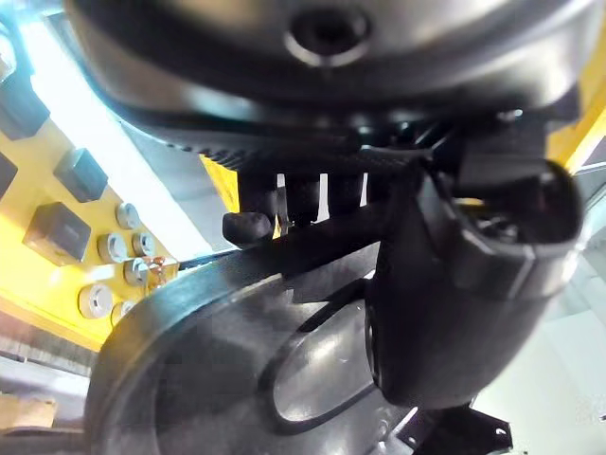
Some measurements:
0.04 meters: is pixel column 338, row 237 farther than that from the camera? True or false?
true
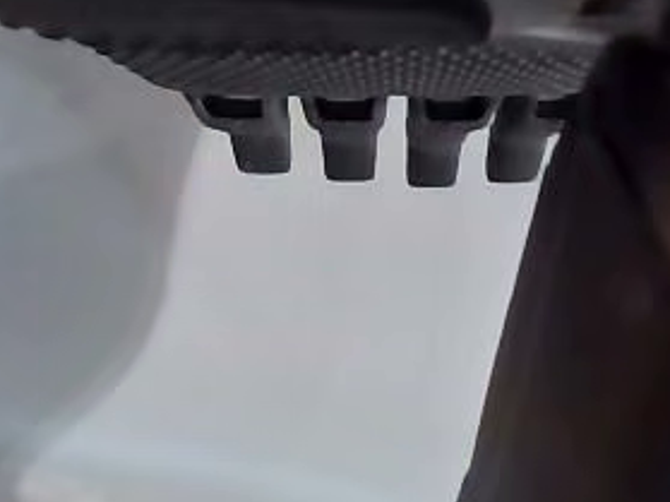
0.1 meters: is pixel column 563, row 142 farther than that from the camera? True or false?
false
